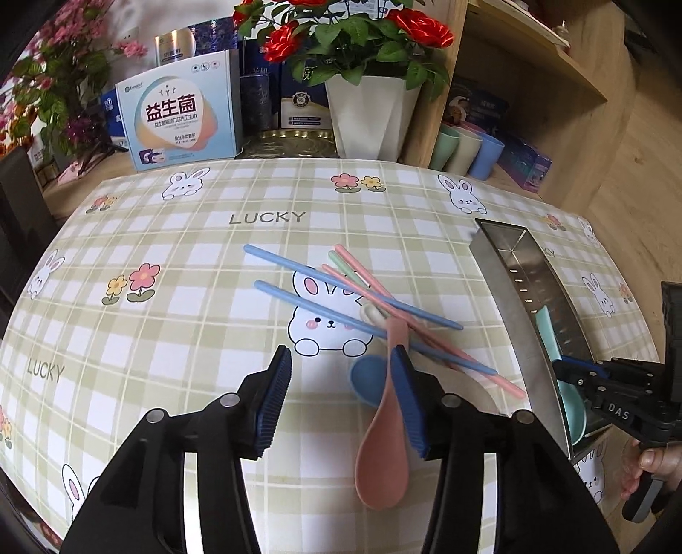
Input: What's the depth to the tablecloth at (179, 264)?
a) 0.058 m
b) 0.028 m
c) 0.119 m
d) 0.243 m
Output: d
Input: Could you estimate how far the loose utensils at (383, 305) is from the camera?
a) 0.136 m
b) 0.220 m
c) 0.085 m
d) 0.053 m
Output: b
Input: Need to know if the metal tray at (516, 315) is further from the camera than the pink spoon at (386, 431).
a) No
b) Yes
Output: b
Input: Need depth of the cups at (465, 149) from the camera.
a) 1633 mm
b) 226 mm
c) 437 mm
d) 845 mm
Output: c
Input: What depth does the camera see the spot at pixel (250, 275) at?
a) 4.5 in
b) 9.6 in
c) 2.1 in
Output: b
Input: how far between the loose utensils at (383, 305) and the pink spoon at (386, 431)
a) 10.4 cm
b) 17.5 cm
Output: a
